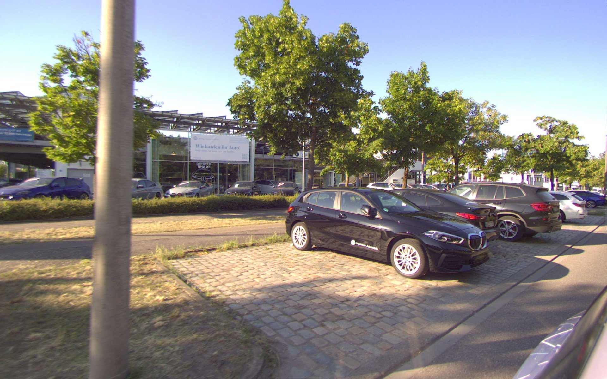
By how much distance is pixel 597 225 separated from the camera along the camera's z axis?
43.0 ft

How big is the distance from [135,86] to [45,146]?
1149cm

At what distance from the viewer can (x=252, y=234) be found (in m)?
8.59

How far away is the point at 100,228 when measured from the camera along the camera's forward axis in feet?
28.7

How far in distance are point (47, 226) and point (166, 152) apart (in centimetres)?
2416

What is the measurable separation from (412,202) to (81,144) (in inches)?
455

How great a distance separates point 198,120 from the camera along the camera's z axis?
121 ft

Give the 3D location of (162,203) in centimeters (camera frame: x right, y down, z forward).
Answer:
(-557, 69, 1272)

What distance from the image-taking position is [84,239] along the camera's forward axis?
7.20 m

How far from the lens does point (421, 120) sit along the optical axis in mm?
17257

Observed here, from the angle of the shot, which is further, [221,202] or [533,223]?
[221,202]

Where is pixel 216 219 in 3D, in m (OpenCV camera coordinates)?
(-3.03, 1.17, 11.52)

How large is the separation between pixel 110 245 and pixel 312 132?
8.62 m

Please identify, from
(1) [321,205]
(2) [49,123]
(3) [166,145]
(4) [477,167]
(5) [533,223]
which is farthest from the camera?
(3) [166,145]

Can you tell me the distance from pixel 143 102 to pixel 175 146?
32336 mm

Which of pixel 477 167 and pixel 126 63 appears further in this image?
pixel 477 167

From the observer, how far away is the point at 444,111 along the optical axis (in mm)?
15820

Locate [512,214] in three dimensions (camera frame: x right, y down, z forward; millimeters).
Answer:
(6059, 781, 8911)

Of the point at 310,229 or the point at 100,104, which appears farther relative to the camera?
the point at 100,104

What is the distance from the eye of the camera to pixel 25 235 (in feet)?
25.0

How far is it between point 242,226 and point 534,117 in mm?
23599

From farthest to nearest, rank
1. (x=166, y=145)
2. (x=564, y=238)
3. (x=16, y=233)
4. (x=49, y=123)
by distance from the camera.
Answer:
(x=166, y=145) > (x=49, y=123) > (x=564, y=238) > (x=16, y=233)

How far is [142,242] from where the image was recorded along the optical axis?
7.10 m
